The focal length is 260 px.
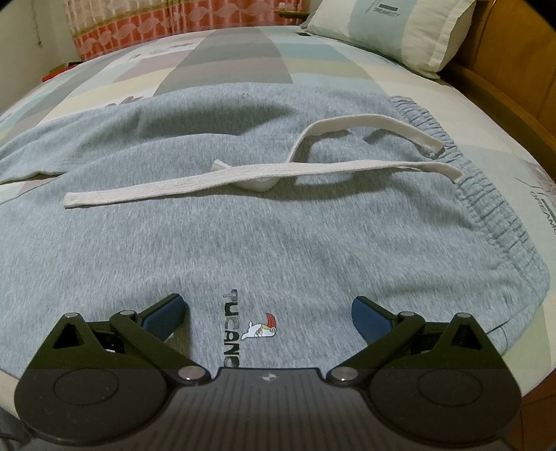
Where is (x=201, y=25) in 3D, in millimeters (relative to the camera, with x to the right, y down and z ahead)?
(-590, -1847, 1653)

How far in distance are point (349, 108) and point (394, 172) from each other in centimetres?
9.6

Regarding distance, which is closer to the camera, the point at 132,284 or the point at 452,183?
the point at 132,284

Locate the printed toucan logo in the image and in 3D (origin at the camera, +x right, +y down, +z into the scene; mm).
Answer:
[257, 329], at (-6, 50, 134)

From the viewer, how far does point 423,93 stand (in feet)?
1.298

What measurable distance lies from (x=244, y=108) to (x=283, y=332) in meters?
0.204

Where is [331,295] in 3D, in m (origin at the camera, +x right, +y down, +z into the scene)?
(0.036, 0.034, 0.145)

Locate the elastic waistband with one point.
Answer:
(493, 207)

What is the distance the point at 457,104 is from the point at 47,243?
2.299 feet

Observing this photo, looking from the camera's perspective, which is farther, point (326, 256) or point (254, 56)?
point (254, 56)

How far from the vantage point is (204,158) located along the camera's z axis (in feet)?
0.691

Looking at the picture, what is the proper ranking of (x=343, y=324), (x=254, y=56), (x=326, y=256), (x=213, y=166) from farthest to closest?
(x=254, y=56) > (x=213, y=166) > (x=326, y=256) > (x=343, y=324)

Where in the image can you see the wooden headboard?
[503, 69]

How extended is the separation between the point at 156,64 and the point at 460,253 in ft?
2.266

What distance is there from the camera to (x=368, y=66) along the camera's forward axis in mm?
478

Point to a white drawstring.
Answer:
[243,177]

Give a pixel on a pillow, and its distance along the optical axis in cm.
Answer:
(392, 31), 49.4 cm

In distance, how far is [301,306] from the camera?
14.2 cm

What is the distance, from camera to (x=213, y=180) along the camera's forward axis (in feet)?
0.636

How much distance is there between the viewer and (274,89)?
241mm

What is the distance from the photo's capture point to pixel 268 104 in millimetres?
227

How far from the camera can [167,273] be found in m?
0.155
